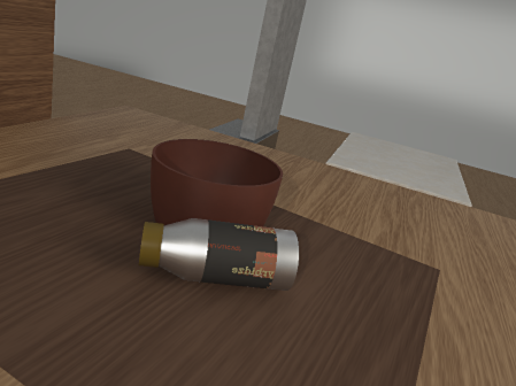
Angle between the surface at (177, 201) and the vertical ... 6°
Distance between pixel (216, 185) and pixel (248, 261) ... 0.063 metres
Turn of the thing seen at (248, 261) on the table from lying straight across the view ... 9°
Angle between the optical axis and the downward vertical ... 69°
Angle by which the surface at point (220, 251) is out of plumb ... 33°
